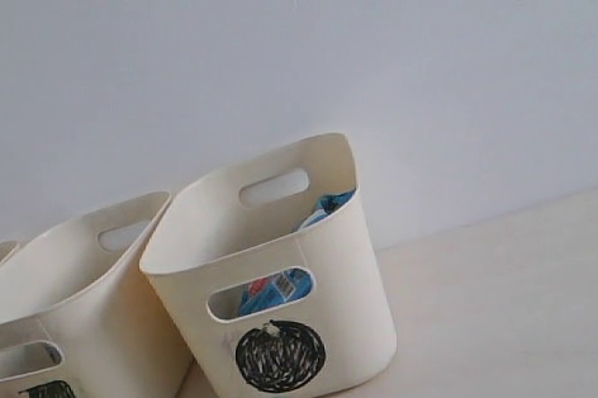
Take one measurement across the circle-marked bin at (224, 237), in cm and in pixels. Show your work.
Real span ≈ 16.0 cm
Opposite edges: (164, 304), (373, 252)
Apparent span = sqrt((373 - 164)^2 + (304 - 252)^2) = 215 px
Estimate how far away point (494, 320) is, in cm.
49.5
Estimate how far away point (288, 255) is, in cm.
42.3
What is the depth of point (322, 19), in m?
0.574
